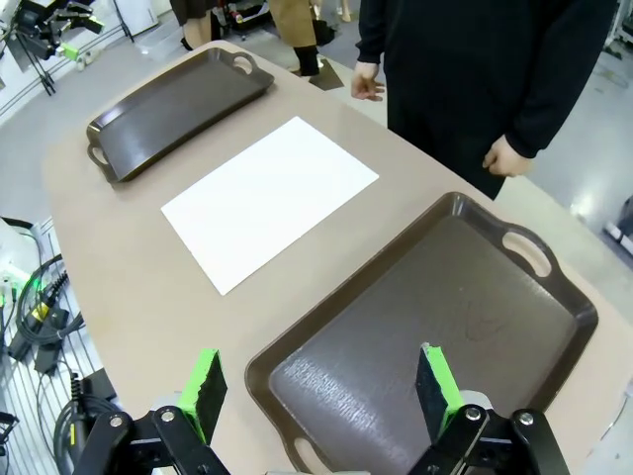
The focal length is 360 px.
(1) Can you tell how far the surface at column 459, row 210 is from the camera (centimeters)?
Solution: 48.4 centimeters.
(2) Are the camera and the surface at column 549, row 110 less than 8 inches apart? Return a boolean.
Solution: False
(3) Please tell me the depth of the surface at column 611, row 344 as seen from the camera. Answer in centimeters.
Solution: 36.5 centimeters.
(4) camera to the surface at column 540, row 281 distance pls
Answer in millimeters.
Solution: 422 millimeters.
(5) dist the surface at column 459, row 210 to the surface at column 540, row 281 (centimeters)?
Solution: 15.5 centimeters.
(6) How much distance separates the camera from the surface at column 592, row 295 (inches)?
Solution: 16.0 inches.
